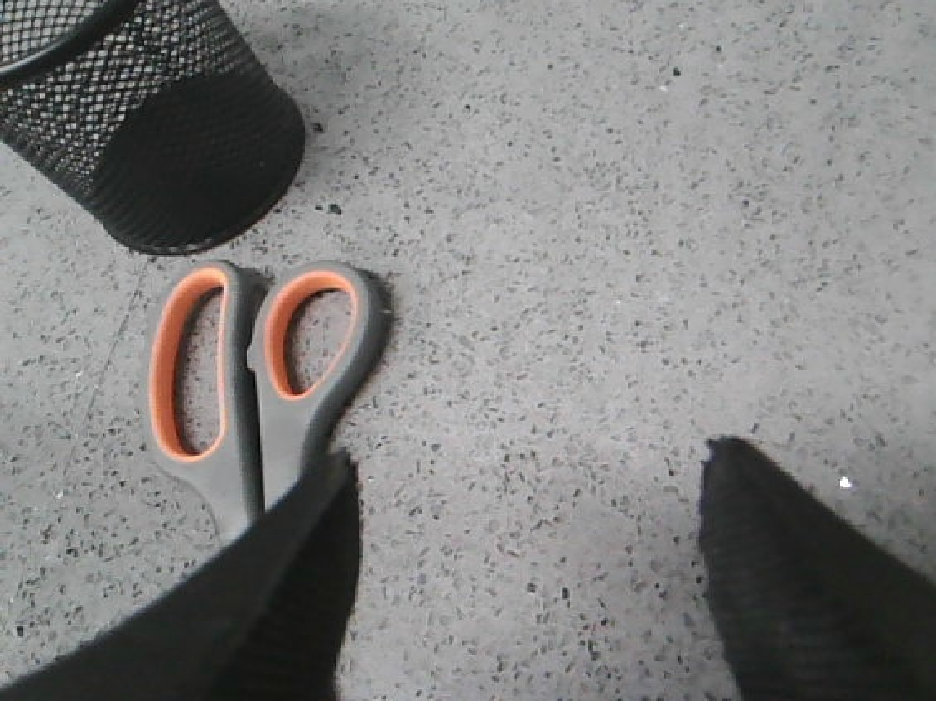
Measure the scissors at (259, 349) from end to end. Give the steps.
Actual size ≈ 7.3 cm
Opposite edges: (186, 481), (306, 266)
Apparent size = √((306 - 186)² + (481 - 266)²) = 246 px
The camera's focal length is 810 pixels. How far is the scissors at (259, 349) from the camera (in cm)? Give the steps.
Distance = focal length × actual size / apparent size = 810 × 7.3 / 246 = 24.0 cm
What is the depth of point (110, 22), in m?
0.207
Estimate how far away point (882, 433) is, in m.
0.216
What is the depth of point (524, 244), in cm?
26.5
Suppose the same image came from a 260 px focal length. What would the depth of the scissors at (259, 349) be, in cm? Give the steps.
Distance = focal length × actual size / apparent size = 260 × 7.3 / 246 = 7.7 cm
